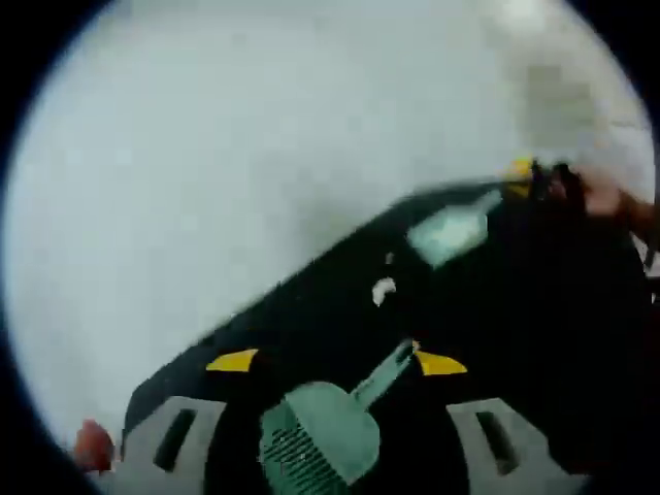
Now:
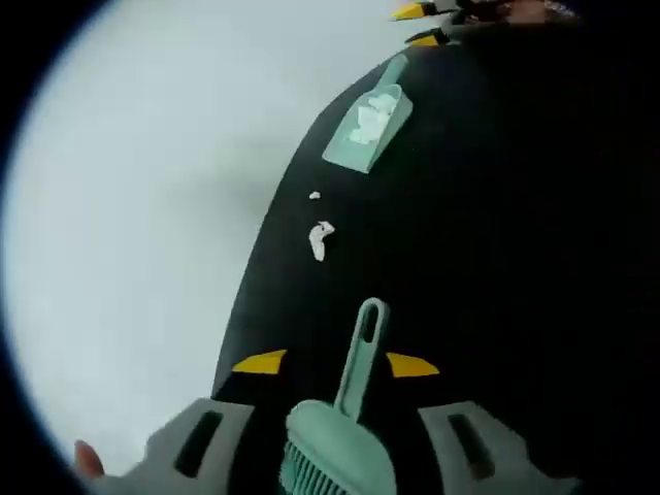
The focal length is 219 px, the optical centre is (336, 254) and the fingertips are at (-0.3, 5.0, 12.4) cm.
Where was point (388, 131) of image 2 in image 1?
[463, 247]
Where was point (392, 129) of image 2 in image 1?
[466, 247]
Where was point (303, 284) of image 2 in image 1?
[353, 315]
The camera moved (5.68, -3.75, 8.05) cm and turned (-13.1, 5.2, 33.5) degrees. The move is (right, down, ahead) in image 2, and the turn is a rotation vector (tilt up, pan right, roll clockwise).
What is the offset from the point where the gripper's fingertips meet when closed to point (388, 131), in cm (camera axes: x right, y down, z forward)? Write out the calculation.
Same point in image 1: (463, 247)
Lens distortion: too large to triangulate
Estimated depth ≈ 21.5 cm
Right of the camera ≈ 5.9 cm
Down from the camera ≈ -14.0 cm
From the fingertips = (right, down, depth) − fingertips = (5.9, -14.0, 21.5) − (-0.3, 5.0, 12.4) = (6.2, -19.0, 9.1) cm
Between the fingers? no
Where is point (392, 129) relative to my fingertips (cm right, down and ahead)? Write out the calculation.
Same point in image 1: (466, 247)
Lens distortion: too large to triangulate
Estimated depth ≈ 21.5 cm
Right of the camera ≈ 6.4 cm
Down from the camera ≈ -14.4 cm
From the fingertips = (right, down, depth) − fingertips = (6.4, -14.4, 21.5) − (-0.3, 5.0, 12.4) = (6.7, -19.4, 9.1) cm
Between the fingers? no
